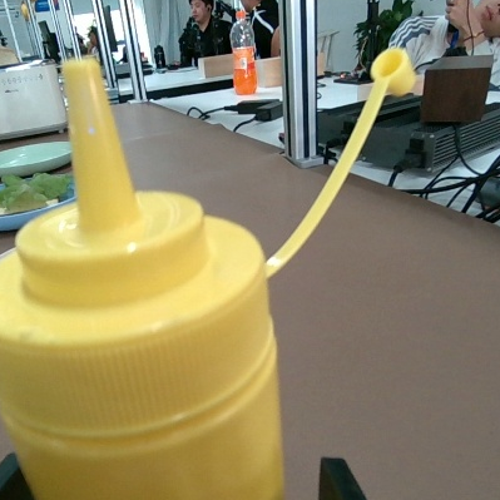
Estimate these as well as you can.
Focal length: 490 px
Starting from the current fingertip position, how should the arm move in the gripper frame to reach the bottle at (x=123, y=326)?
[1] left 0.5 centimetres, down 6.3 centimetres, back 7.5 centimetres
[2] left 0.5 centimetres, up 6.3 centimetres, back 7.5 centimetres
[2]
